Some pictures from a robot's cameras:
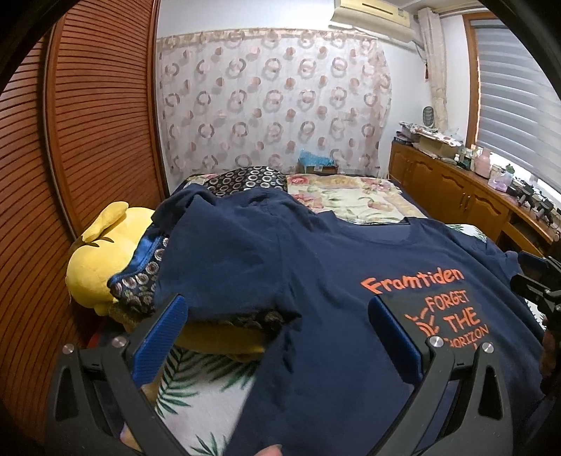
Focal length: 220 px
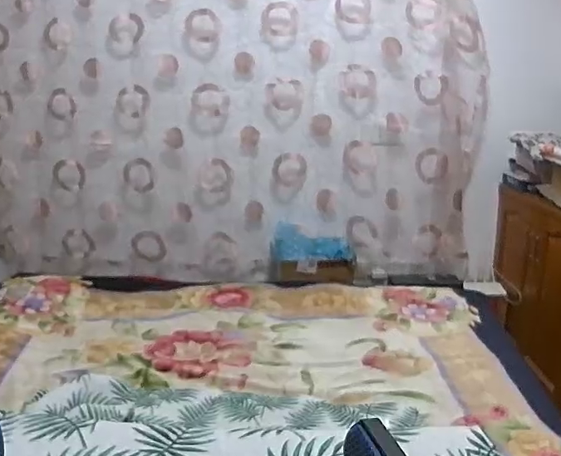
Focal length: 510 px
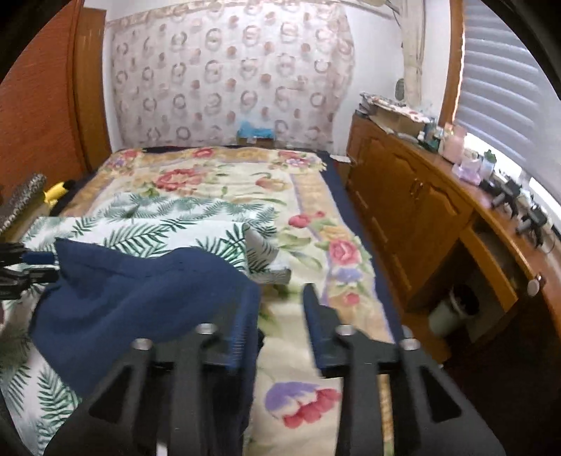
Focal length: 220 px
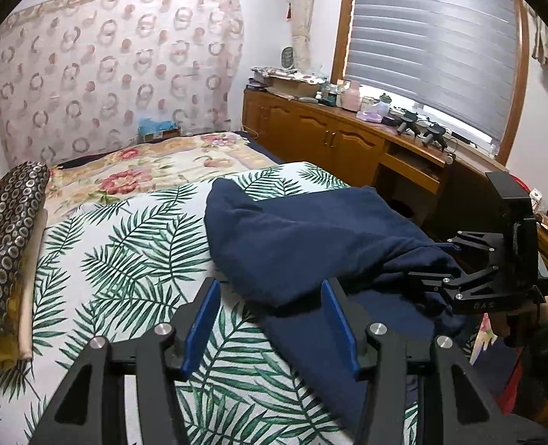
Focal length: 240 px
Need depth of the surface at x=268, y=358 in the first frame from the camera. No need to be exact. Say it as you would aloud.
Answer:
One hundred seventy-one millimetres
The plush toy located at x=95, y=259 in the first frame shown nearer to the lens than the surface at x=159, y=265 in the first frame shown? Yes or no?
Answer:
No
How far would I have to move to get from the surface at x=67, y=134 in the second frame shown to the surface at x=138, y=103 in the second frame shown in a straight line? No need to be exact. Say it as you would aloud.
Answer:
Three hundred forty-nine millimetres
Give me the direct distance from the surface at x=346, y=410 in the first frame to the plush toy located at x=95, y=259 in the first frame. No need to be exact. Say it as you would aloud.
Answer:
Five hundred fifty-six millimetres
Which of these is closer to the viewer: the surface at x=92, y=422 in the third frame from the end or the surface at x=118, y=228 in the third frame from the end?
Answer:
The surface at x=92, y=422 in the third frame from the end
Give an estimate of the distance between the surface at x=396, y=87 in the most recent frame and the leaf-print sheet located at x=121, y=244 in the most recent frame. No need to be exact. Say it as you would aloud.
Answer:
One thousand nine hundred two millimetres
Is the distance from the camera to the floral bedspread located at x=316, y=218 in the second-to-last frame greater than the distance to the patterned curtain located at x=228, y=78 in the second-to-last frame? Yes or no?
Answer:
No
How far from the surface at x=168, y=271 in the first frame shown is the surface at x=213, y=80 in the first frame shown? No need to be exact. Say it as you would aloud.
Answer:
Two thousand twenty-nine millimetres
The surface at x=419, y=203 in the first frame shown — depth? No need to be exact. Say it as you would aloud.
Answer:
One thousand six hundred ninety-seven millimetres
